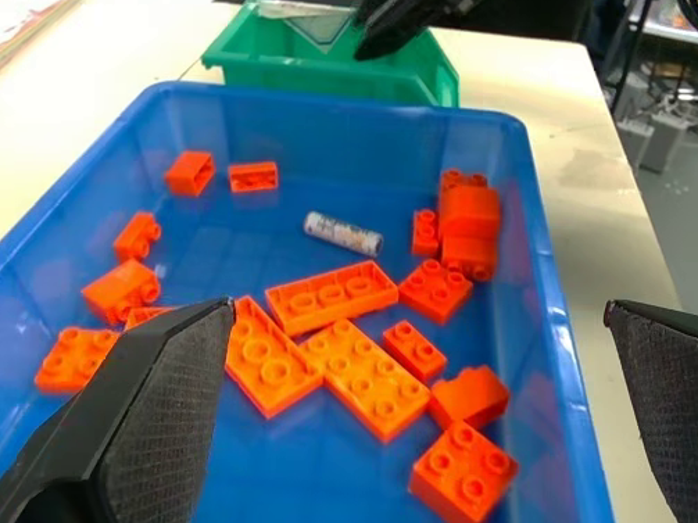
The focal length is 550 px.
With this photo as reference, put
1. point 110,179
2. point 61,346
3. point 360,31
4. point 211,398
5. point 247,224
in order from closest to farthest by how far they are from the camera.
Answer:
point 211,398, point 61,346, point 110,179, point 247,224, point 360,31

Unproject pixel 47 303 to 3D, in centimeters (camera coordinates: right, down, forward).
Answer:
(-13.3, 1.9, 24.6)

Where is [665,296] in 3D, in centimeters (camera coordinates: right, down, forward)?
(18.6, 2.1, 31.2)

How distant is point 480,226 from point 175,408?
248 millimetres

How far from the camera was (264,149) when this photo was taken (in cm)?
36.2

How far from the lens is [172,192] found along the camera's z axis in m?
0.35

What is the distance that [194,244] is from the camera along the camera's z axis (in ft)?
1.05

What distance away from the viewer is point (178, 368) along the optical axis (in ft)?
0.25

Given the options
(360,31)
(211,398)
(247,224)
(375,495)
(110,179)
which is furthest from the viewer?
(360,31)

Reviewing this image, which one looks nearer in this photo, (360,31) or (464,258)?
(464,258)

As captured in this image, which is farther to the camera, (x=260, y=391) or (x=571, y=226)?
(x=571, y=226)

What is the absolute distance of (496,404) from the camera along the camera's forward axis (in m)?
0.23

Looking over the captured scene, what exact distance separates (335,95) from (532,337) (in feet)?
0.67

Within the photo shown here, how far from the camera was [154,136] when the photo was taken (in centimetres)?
33.7

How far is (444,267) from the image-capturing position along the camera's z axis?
30.0cm

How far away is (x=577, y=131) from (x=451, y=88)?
128mm

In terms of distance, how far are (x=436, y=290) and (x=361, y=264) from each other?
0.137ft

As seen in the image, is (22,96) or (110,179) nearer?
(110,179)

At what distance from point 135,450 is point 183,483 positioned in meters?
0.01

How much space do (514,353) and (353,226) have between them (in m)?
0.12

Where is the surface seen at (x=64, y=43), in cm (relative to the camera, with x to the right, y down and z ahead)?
(-29.2, -22.4, 57.1)

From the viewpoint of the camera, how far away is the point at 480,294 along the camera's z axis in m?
0.29

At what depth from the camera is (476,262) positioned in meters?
0.29
